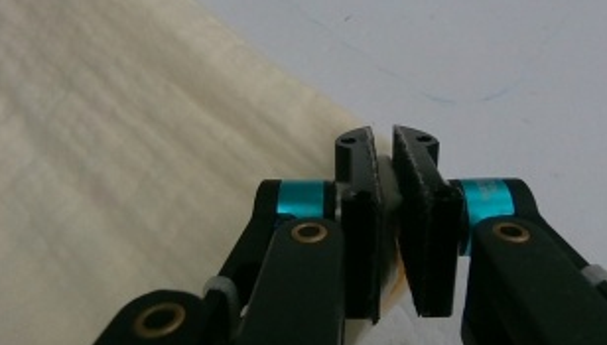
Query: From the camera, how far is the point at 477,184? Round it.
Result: Around 8 centimetres.
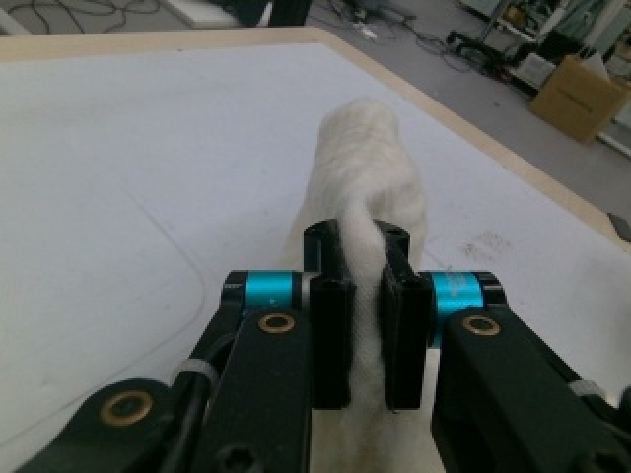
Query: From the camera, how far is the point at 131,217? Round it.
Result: Around 22 centimetres.
